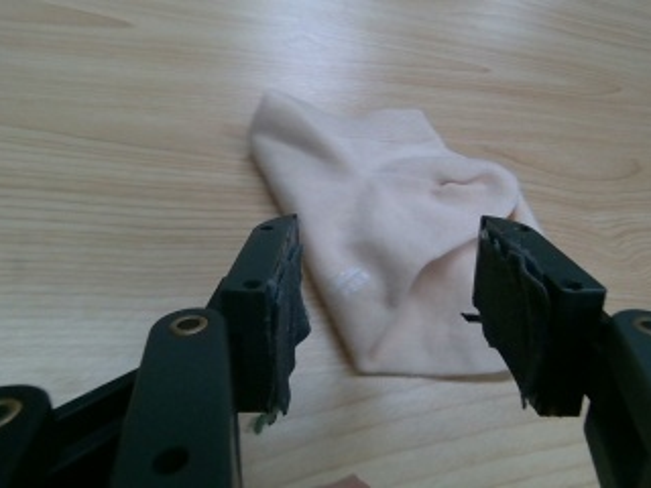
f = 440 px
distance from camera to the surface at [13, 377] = 111 mm
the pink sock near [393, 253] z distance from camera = 137 mm
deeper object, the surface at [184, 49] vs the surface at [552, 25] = the surface at [552, 25]
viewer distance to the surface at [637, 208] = 209 mm
